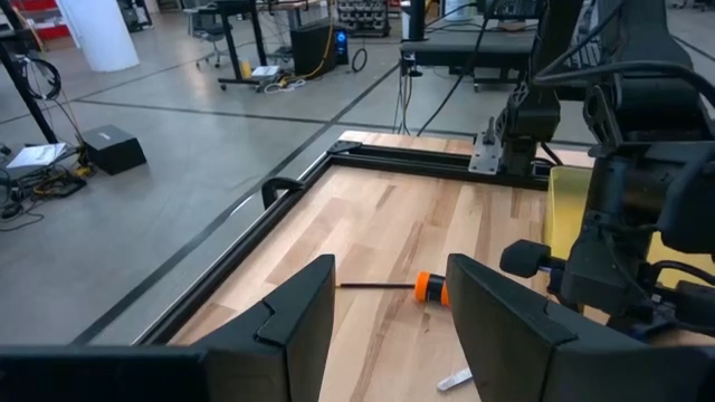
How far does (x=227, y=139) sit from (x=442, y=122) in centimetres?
186.2

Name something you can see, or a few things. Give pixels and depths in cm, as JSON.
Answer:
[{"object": "orange-collared brush", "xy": [419, 287], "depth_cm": 44.2}]

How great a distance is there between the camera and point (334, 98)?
150.01 inches

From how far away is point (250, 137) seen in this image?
3126 mm

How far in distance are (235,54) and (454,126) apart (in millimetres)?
2746

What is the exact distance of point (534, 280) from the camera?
46.6cm

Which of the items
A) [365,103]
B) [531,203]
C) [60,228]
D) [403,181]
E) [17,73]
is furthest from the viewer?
[365,103]

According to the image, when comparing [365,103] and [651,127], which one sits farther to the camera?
[365,103]

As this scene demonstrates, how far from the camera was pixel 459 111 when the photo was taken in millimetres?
3260

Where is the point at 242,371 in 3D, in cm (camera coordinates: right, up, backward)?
(-1.4, -2.0, -4.2)

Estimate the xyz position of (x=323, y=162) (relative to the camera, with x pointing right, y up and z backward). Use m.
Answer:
(-0.077, 0.087, -0.751)

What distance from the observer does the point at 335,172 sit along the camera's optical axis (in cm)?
74.0

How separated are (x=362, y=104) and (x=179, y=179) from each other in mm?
1867

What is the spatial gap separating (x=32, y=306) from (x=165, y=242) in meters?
0.615

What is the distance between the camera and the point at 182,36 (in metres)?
5.961

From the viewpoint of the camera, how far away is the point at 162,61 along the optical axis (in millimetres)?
5305

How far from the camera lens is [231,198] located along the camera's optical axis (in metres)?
2.347

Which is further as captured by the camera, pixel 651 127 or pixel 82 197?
pixel 82 197
